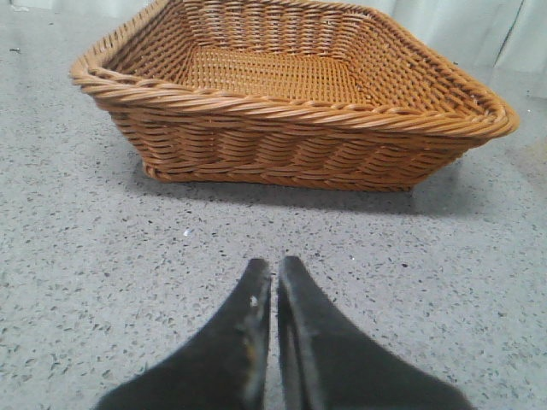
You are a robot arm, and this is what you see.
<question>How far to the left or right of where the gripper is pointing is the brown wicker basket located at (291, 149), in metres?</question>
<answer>right 0.012 metres</answer>
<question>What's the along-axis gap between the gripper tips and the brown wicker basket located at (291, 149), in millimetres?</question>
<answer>around 131 millimetres</answer>
